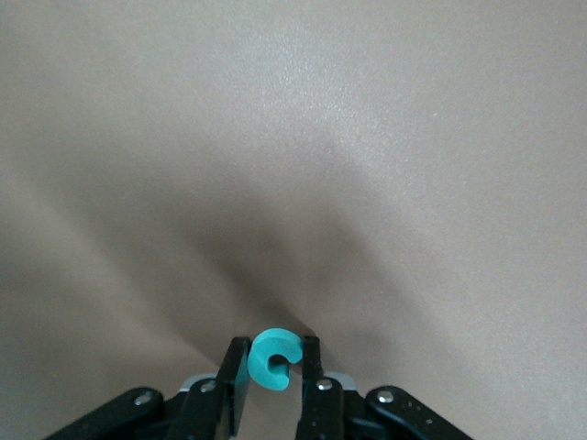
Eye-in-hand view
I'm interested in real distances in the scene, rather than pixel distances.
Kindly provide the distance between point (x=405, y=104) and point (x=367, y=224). Around 50 mm
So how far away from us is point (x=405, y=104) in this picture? Around 140 mm
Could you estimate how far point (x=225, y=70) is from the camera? Around 137 mm
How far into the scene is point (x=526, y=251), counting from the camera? Around 149 mm
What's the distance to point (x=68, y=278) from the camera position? Around 150 mm
